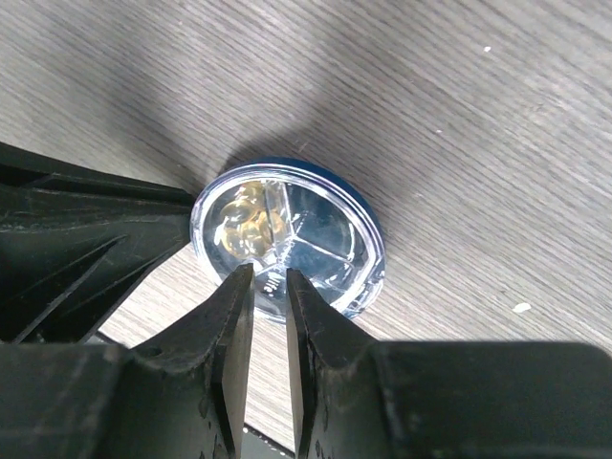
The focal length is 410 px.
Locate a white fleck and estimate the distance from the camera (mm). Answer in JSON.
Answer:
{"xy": [522, 308], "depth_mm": 162}

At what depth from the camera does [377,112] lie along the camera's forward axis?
5.27 inches

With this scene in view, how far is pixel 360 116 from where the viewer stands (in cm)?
13.6

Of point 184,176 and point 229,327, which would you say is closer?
point 229,327

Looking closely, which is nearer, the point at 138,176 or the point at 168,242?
the point at 168,242

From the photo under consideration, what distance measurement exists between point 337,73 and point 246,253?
0.08m

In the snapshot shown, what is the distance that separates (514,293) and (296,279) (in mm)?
86

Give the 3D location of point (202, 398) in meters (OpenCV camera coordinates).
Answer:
(-0.018, 0.030, 0.071)

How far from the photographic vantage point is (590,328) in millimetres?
158

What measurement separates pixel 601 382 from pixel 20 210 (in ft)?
0.39

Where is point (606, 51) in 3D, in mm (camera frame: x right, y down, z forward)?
(76, -45, 110)

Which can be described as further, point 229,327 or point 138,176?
point 138,176

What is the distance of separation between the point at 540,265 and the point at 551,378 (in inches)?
5.19

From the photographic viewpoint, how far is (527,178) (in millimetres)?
133

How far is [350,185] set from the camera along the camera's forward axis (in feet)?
0.47

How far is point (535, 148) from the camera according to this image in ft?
0.42

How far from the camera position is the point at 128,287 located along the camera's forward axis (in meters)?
0.15

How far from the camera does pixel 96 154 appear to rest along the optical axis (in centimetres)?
17.5
